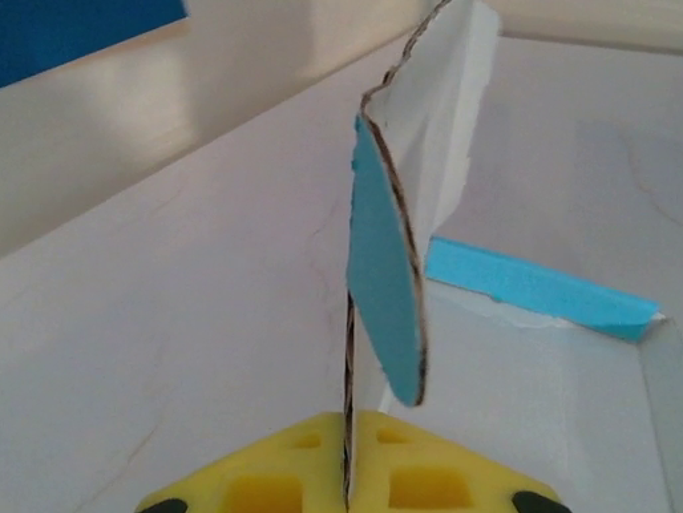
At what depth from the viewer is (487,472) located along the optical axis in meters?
0.070

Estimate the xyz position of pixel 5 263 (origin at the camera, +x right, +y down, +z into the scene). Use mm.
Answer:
(-303, 7, 467)

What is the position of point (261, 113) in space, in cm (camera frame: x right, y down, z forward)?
(-10.2, -18.2, 66.0)

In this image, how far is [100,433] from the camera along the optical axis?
308mm

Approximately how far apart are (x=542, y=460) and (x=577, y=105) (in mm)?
391

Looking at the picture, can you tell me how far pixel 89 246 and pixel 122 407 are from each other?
199 mm

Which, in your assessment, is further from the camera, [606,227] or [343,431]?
[606,227]

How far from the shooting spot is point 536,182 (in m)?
0.429

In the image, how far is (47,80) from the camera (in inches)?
18.81

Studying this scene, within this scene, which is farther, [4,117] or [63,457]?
[4,117]

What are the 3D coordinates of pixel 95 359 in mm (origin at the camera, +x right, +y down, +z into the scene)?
(-168, 70, 356)

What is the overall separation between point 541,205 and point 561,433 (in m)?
0.197

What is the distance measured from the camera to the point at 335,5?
0.682m

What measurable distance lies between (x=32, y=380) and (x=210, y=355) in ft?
0.408

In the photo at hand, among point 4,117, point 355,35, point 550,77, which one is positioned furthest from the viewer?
point 355,35

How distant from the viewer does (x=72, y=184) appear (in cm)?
52.9

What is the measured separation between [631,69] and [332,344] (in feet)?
1.547

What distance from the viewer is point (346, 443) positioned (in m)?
0.079

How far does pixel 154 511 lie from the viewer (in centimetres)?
6.2

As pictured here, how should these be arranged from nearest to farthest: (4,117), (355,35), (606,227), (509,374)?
(509,374) < (606,227) < (4,117) < (355,35)

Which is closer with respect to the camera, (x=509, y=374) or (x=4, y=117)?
(x=509, y=374)

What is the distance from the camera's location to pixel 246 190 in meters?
0.497

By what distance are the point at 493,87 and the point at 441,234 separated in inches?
10.66
